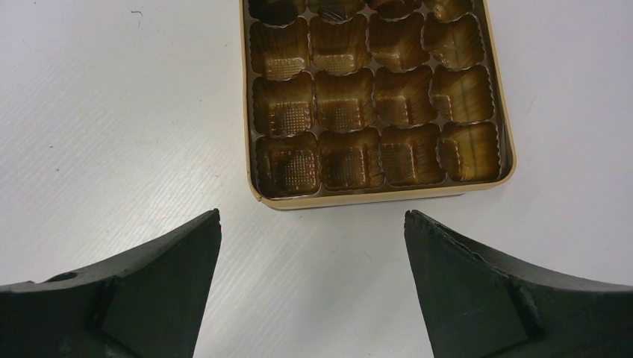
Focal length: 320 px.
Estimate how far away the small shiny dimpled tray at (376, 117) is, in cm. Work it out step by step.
Real span ~ 18.0 cm
Edges: (246, 105), (502, 96)
Span in pixels = sqrt((502 - 246)**2 + (105 - 96)**2) = 256 px
Depth = focal length * real span / span in pixels = 320 * 18.0 / 256 = 22.5 cm
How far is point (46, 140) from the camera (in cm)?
26.5
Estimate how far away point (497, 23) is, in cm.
29.9
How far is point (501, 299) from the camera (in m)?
0.072
